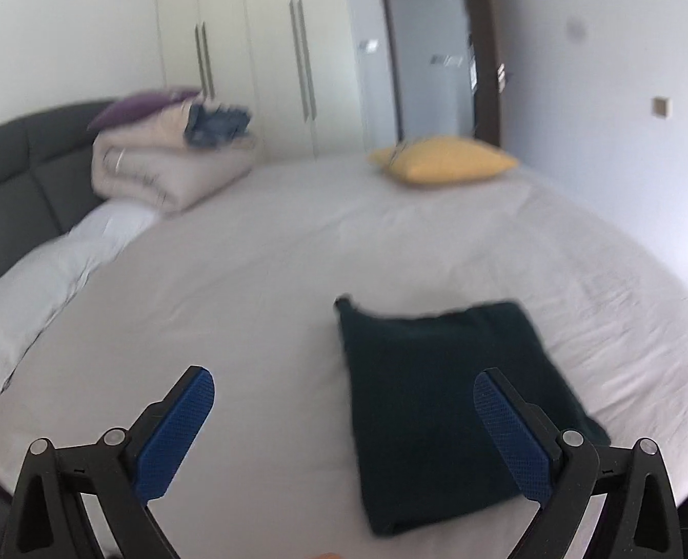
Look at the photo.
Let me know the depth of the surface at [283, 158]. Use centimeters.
246.4 centimeters
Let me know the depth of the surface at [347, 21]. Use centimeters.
188.3 centimeters
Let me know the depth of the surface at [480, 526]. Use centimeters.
19.6 centimeters
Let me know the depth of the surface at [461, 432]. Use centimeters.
25.2 centimeters
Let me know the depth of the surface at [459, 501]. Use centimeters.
20.6 centimeters
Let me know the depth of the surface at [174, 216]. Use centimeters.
112.6 centimeters
